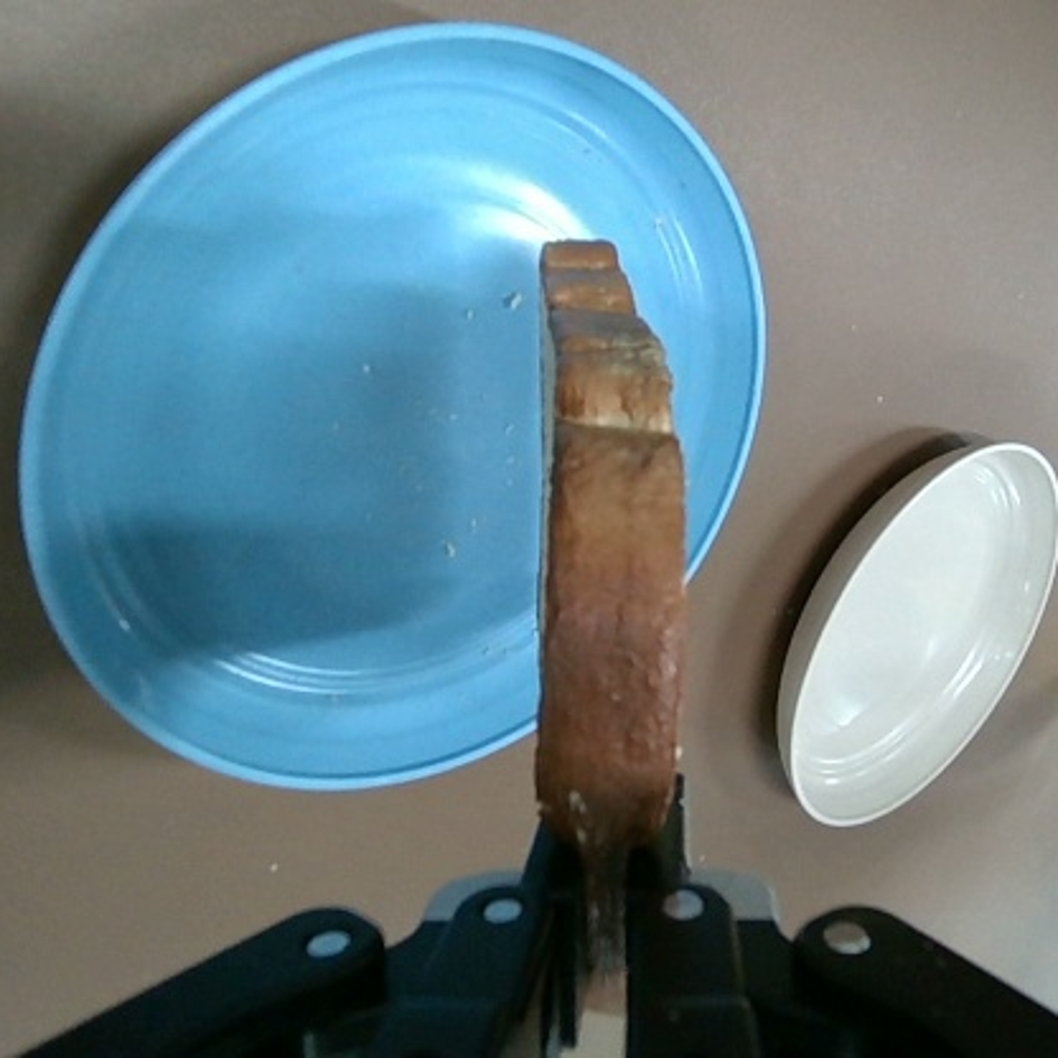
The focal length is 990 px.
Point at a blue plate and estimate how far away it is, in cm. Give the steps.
Location: (281, 471)
Opposite edges: (98, 684), (678, 113)
Span in the image = √((678 − 98)² + (684 − 113)²) = 814 px
Real span ≈ 19.4 cm
Depth = focal length × real span / span in the image = 990 × 19.4 / 814 = 23.6 cm
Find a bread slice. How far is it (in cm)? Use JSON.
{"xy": [614, 504], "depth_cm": 13.4}
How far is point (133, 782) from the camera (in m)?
0.256
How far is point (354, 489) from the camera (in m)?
0.257
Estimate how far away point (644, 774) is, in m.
0.132
